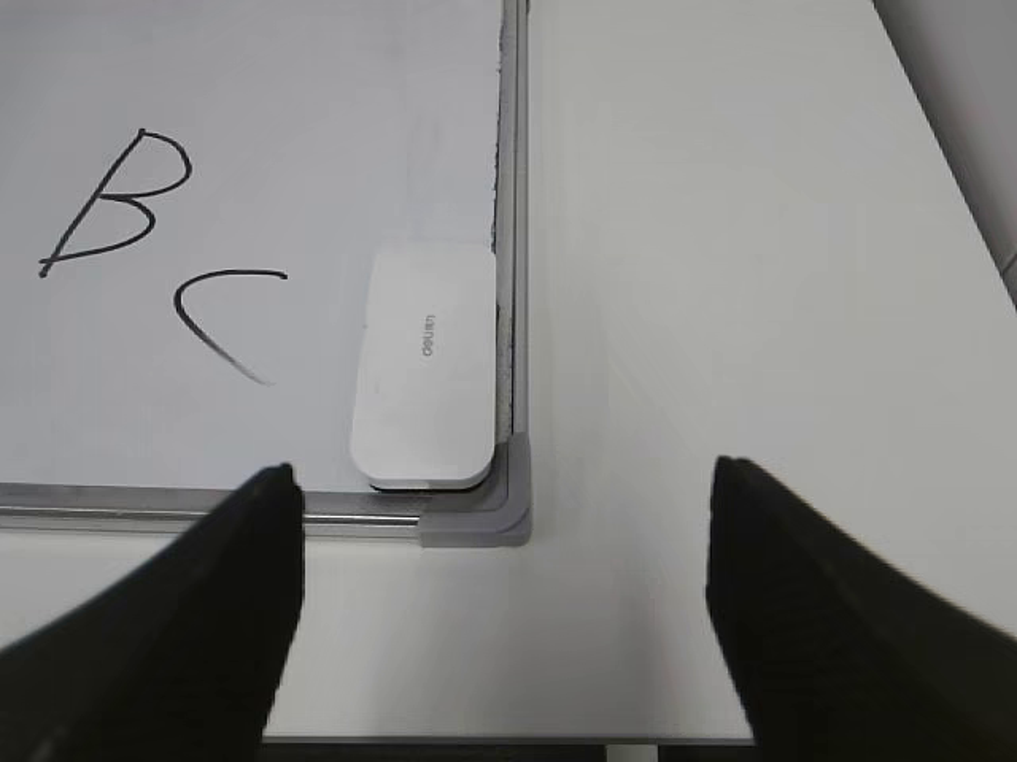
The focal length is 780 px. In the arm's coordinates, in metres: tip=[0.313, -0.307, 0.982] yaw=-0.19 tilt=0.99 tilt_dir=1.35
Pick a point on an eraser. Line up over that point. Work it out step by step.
Eraser: at (426, 365)
Spot straight below the gripper: (473, 710)
Error right in the image ≈ -0.023 m
Error up in the image ≈ 0.140 m
Image right, in the arm's axes = (cos(yaw), sin(yaw)) = (cos(-0.19), sin(-0.19)) = (0.982, -0.189)
Image up, in the arm's axes = (-sin(yaw), cos(yaw)) = (0.189, 0.982)
Move = error right · image right + error up · image up = -0.023 · (0.982, -0.189) + 0.140 · (0.189, 0.982) = (0.004, 0.142) m
Target = tip + move = (0.313, -0.307) + (0.004, 0.142) = (0.317, -0.165) m
Length of the move = √(0.004² + 0.142²) = 0.142 m
Already lined up (within 0.02 m)? 0.142 ≥ 0.02, so no
